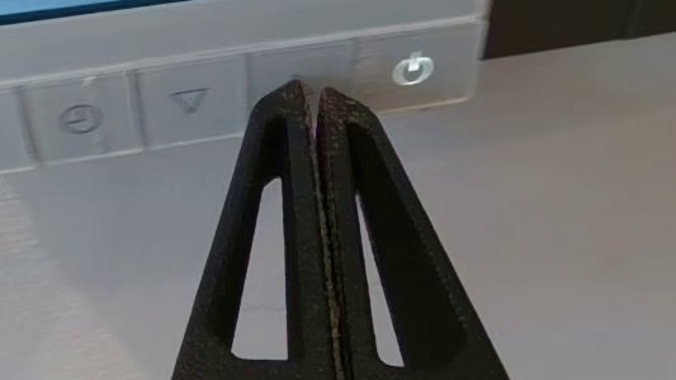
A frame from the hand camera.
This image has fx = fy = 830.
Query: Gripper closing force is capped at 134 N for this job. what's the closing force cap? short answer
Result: 134 N
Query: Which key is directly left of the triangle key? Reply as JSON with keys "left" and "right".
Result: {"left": "clock key", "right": "triangle key"}
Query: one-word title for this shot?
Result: Keypad
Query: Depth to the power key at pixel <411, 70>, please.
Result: 130 mm
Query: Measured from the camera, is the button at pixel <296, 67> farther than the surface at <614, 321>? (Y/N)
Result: N
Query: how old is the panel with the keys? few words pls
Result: Can't tell from the photo.
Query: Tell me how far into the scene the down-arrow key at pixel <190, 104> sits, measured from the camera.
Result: 122 mm
